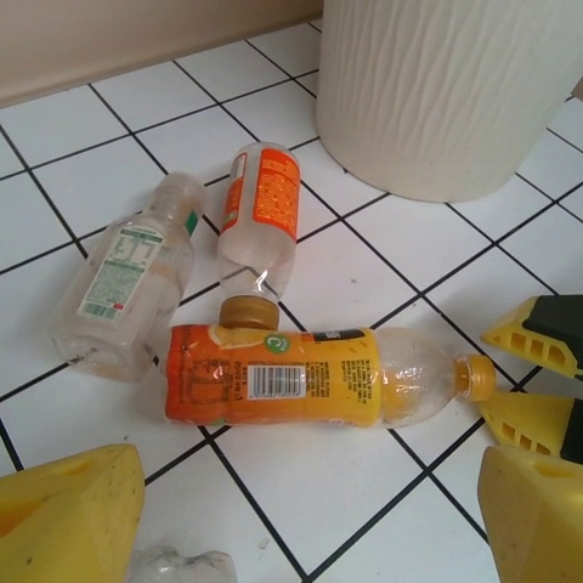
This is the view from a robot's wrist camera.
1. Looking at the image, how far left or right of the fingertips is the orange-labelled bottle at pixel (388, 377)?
Right by 0.046 m
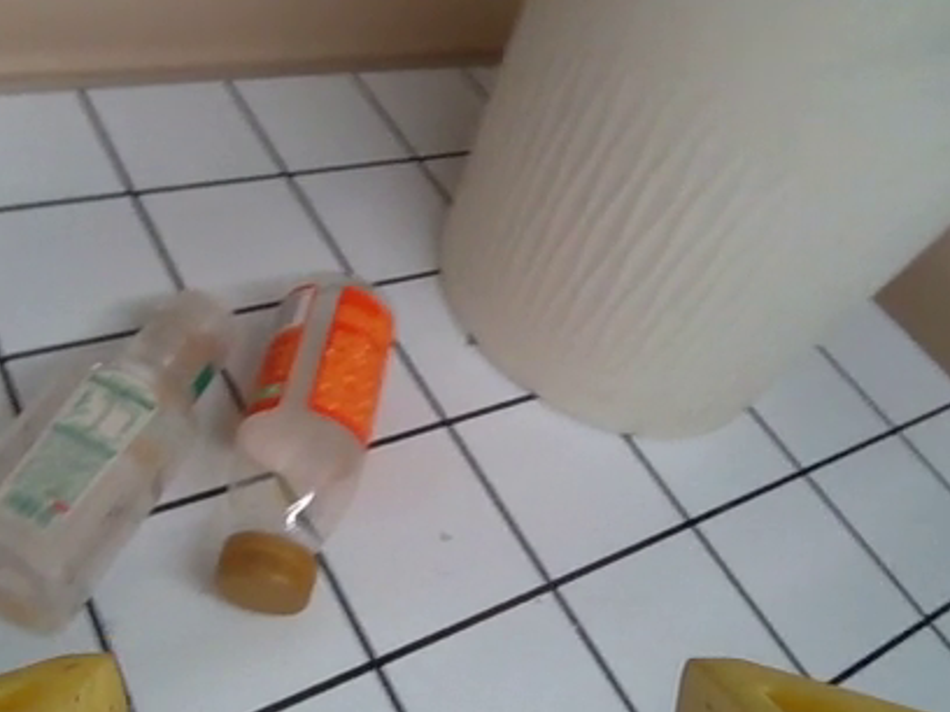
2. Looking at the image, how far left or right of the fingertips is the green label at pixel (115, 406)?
Left by 0.110 m
